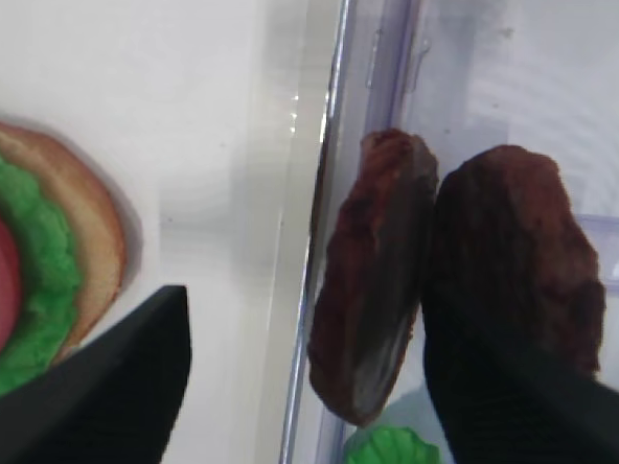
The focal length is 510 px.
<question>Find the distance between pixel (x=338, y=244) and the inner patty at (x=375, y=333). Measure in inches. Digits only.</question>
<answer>1.0</answer>
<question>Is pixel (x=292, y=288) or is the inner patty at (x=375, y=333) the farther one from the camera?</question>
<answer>pixel (x=292, y=288)</answer>
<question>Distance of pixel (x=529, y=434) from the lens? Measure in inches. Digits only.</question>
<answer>2.8</answer>
